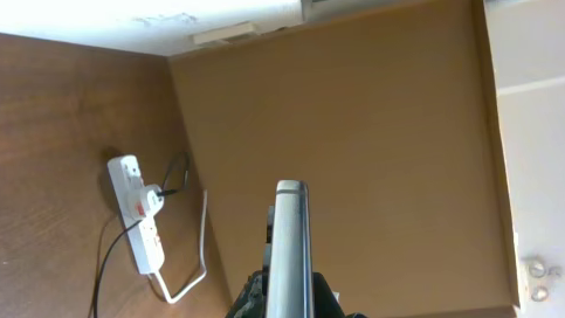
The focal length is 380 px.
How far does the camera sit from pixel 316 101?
962mm

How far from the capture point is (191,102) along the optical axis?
100.8 centimetres

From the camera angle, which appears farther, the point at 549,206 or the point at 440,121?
the point at 549,206

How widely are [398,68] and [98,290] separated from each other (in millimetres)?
781

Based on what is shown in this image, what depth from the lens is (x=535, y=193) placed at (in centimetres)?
246.1

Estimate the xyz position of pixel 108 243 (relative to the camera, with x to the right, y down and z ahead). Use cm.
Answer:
(-26.7, 13.0, 59.1)

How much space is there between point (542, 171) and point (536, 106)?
431 mm

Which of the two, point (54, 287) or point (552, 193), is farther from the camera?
point (552, 193)

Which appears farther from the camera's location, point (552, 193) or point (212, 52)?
point (552, 193)

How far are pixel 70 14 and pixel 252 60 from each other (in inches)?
22.40

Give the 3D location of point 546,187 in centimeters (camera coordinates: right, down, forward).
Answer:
(175.3, 19.0, 244.5)

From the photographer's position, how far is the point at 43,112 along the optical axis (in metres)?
0.508

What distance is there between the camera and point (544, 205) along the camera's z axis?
2.471 meters

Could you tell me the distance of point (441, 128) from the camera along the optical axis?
3.075ft

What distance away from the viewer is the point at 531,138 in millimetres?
2383

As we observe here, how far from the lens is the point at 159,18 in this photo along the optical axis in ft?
1.782

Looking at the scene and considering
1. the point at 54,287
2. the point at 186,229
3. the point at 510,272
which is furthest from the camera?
the point at 510,272

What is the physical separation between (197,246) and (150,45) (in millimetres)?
479

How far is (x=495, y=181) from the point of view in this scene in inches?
37.13

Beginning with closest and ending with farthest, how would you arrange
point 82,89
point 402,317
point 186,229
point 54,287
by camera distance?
point 54,287
point 82,89
point 186,229
point 402,317

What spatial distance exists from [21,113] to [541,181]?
9.302ft

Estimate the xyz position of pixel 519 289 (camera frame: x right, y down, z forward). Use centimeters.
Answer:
(60.3, 33.1, 93.9)

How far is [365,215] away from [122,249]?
0.610m
